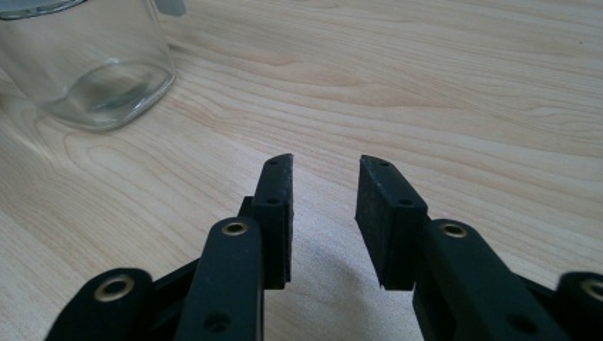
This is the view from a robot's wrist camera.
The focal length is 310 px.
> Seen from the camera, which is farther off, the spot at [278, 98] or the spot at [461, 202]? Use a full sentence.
Comparing the spot at [278, 98] with the spot at [461, 202], the object at greater depth is the spot at [278, 98].
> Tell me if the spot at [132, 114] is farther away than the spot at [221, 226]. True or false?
true
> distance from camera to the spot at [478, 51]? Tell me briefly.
The scene depth at the spot at [478, 51] is 0.228 m.
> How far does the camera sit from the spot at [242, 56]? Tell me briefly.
The scene depth at the spot at [242, 56] is 0.231 m.
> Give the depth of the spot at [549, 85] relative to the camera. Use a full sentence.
Measured from the camera, the spot at [549, 85] is 0.201 m away.
